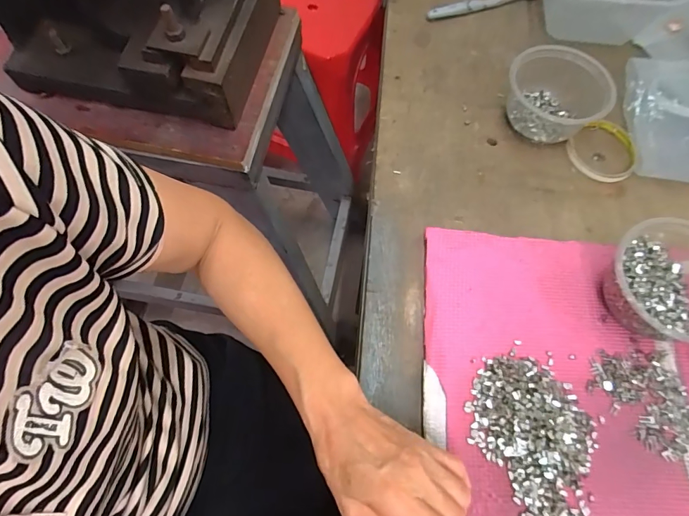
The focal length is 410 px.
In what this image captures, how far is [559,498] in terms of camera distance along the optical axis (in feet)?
1.063

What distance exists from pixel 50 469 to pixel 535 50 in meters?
0.578

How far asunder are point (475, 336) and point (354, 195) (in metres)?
0.879

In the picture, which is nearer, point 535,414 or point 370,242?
point 535,414

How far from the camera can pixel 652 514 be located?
32.5 centimetres

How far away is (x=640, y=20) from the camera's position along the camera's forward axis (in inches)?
20.54

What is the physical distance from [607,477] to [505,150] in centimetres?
34.8

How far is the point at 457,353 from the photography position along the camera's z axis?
1.238 feet

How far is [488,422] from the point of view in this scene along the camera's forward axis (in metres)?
0.349

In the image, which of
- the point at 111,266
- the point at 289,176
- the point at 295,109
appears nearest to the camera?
the point at 111,266

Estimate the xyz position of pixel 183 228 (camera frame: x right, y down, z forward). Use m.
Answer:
(-0.126, -0.023, 0.324)

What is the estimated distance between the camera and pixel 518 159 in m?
0.478

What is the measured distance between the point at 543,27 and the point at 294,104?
426 millimetres

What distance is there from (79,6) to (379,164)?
0.389 meters

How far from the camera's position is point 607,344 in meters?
0.382

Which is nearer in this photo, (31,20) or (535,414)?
(535,414)

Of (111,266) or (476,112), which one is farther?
(476,112)

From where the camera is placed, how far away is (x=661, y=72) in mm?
501

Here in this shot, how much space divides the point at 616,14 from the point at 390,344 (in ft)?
1.705

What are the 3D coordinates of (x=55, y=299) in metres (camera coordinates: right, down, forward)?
(-0.162, 0.024, 0.234)

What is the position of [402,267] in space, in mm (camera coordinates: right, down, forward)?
(61, 10, 421)

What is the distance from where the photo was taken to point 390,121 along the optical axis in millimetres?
498

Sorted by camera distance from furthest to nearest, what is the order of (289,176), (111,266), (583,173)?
(289,176) > (583,173) > (111,266)
